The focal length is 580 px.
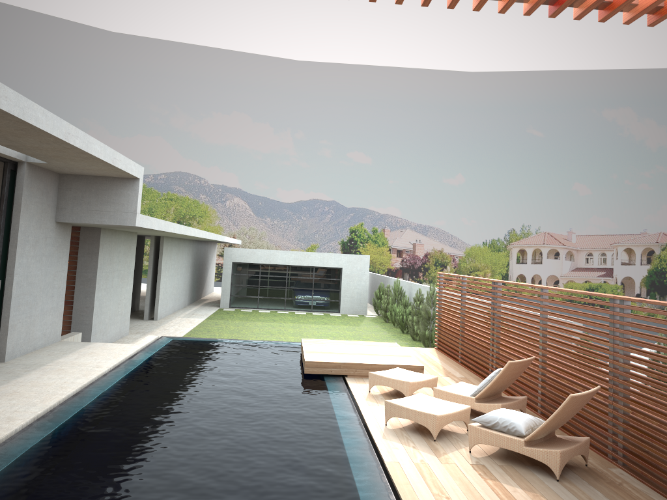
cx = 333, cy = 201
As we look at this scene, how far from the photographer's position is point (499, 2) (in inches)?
96.4

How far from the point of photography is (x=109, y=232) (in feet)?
46.7

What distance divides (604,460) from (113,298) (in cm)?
1234

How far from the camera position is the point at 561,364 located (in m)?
7.24

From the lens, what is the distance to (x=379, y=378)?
8.47m

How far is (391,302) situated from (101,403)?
1618 cm

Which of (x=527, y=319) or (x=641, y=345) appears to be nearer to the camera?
(x=641, y=345)

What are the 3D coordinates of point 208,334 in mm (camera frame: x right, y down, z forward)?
(-3845, 4089, 17742)

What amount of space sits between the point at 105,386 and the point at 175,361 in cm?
207

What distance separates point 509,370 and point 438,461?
190 centimetres

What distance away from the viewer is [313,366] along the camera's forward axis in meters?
9.51

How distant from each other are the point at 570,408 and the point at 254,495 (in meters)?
3.09

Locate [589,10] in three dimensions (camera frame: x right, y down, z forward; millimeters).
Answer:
(1060, -795, 2387)

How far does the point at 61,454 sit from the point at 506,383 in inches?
207

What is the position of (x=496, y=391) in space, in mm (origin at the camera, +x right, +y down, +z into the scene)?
(2138, 2490, 7544)

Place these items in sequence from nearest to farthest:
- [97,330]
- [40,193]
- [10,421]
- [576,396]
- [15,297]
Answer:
[576,396], [10,421], [15,297], [40,193], [97,330]

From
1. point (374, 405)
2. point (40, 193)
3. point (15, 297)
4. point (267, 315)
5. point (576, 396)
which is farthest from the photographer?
point (267, 315)

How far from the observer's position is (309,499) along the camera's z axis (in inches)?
187

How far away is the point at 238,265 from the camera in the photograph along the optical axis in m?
26.7

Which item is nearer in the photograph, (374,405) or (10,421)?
(10,421)

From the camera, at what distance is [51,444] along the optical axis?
5.69m

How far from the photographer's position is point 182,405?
24.1 feet

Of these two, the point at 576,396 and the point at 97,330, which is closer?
the point at 576,396
